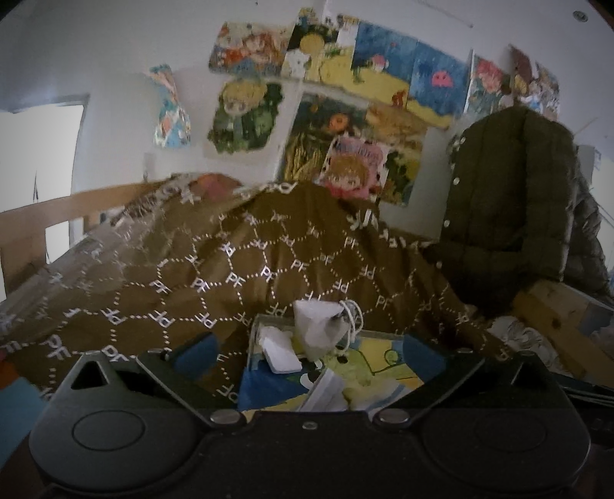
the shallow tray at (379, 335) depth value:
55.8 cm
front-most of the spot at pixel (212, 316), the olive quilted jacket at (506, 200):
the spot at pixel (212, 316)
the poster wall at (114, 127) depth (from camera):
97.8 cm
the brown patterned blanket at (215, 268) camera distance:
51.8 cm
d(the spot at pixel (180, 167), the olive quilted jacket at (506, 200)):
118.2 cm
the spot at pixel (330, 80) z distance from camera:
95.0 cm
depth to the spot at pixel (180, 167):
104.8 cm
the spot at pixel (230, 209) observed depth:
67.7 cm
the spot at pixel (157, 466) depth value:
3.9 cm
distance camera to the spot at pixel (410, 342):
12.8 cm
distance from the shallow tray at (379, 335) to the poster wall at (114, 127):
136.6 cm
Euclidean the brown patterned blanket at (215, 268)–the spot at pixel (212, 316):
10.1 cm
